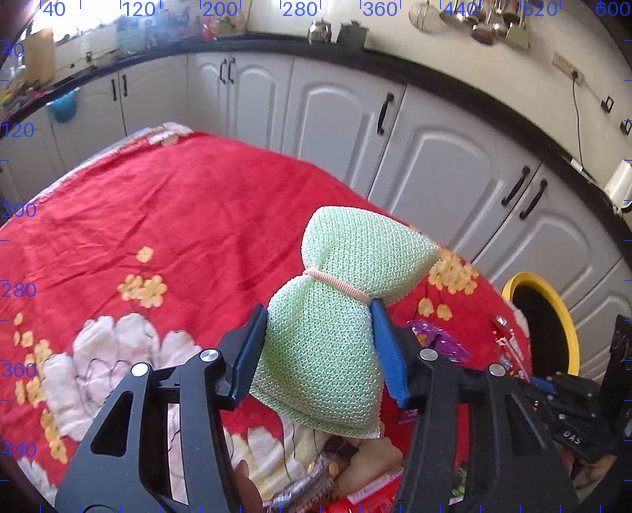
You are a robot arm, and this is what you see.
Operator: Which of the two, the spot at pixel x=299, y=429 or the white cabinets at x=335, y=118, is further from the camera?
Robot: The white cabinets at x=335, y=118
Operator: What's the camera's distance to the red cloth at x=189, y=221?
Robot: Around 21.8 cm
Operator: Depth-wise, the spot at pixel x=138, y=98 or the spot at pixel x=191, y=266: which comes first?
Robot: The spot at pixel x=191, y=266
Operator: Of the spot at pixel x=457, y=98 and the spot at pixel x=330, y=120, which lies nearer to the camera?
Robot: The spot at pixel x=457, y=98
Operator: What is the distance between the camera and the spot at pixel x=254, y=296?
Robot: Around 18.1 cm
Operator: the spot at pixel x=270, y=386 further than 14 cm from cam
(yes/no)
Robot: No
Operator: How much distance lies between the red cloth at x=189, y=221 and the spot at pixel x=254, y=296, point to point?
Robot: Around 10.8 cm
